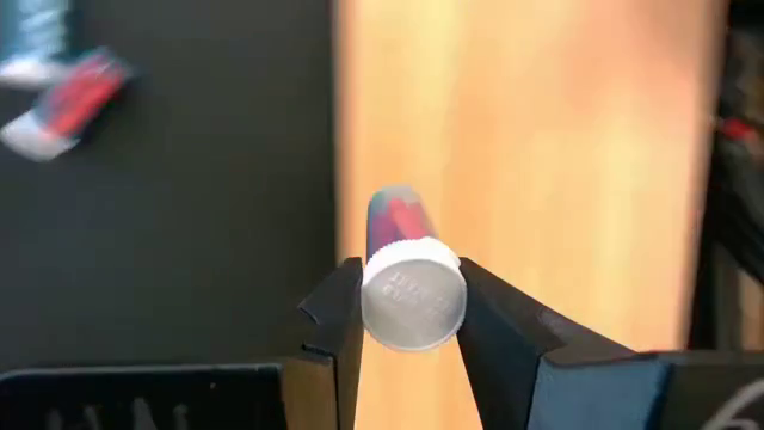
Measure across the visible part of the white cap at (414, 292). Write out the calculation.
Actual span ≈ 2.6 cm
Endpoints: (414, 240), (414, 350)
Span in the image = 350 - 240 = 110 px
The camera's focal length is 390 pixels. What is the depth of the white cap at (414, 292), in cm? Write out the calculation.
Distance = focal length · actual span / span in the image = 390 · 2.6 / 110 = 9.2 cm
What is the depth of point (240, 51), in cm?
24.1
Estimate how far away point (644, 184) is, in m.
0.216
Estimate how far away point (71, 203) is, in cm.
24.8
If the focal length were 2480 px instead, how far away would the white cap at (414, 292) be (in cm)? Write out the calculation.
Distance = focal length · actual span / span in the image = 2480 · 2.6 / 110 = 58.6 cm
